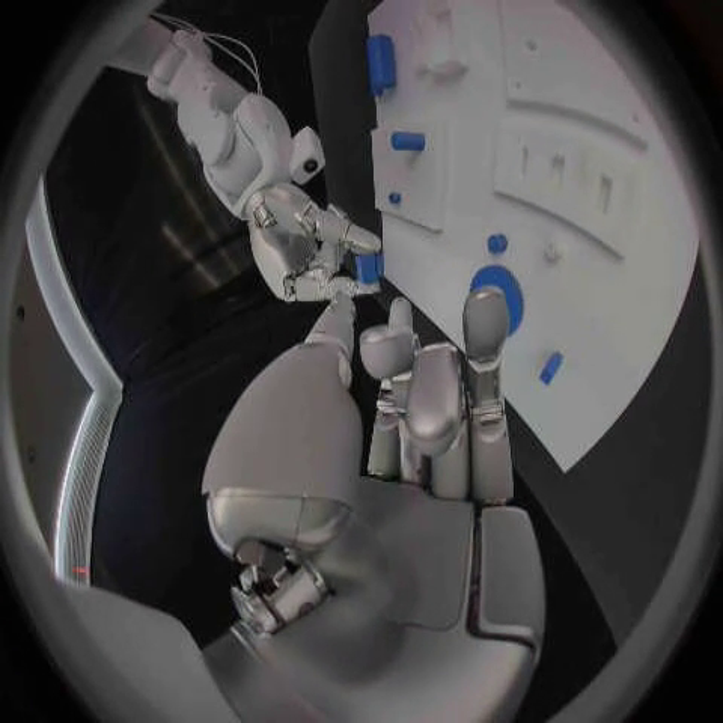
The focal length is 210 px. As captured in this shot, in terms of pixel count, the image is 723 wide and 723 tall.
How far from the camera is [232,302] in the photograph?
1.313 m

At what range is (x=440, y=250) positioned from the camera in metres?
0.228

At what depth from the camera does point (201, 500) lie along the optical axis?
551mm

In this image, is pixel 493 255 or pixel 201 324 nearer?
pixel 493 255

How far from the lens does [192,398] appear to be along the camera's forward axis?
877 millimetres

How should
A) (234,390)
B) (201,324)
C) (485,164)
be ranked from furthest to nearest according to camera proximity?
1. (201,324)
2. (234,390)
3. (485,164)

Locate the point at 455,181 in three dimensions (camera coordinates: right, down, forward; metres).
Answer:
(0.094, -0.152, 0.171)

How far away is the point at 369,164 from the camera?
28.9 centimetres

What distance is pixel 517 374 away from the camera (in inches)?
7.40

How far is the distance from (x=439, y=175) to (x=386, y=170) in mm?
107

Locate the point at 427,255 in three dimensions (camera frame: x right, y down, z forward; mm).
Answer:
(81, -113, 249)

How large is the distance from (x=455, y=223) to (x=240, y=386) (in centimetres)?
104.0

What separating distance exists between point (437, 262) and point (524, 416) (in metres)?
0.183

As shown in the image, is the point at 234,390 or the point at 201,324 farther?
the point at 201,324

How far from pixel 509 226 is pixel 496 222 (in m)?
0.015

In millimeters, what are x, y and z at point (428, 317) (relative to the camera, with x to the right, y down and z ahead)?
(93, -55, 294)

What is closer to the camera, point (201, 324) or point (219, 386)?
point (219, 386)

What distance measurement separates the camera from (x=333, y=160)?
36.8cm

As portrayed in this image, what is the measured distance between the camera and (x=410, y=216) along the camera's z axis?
0.789 ft

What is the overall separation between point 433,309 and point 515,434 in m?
0.174

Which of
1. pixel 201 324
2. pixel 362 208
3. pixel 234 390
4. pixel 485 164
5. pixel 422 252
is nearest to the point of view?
pixel 485 164

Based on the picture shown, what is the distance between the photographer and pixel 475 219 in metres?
0.171

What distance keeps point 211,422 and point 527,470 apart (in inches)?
43.02
